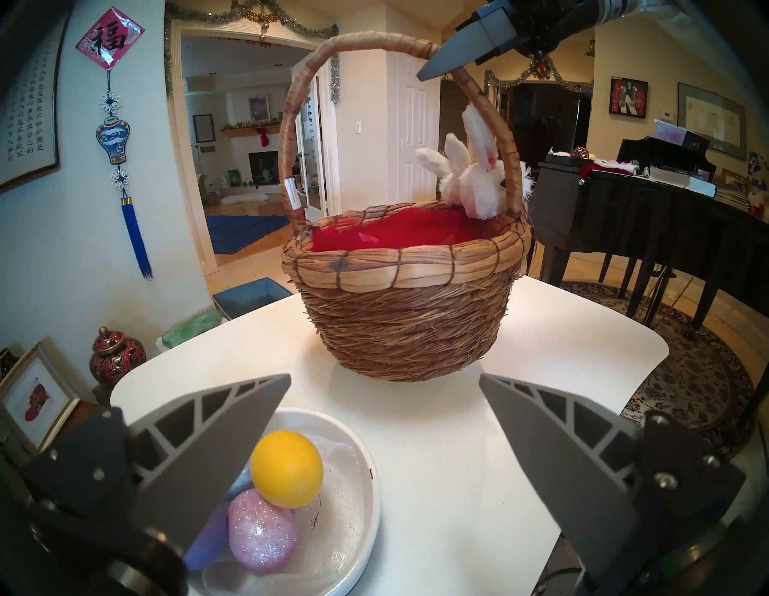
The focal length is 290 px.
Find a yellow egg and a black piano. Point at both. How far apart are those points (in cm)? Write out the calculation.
Yellow egg: pixel (287, 466), depth ≈ 15.0 cm
Black piano: pixel (636, 218), depth ≈ 92.6 cm
Difference in the image plane ≈ 104.2 cm
Depth difference = 92.6 − 15.0 = 77.6 cm
Straight-line distance = √(difference in the image plane² + depth difference²) = √(104.2² + 77.6²) = 129.9 cm
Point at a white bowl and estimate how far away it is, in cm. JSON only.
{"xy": [337, 526], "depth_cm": 17.7}
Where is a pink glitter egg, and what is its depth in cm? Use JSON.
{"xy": [262, 528], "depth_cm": 13.9}
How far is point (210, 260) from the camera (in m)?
2.58
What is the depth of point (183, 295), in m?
1.29
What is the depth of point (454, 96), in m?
4.11
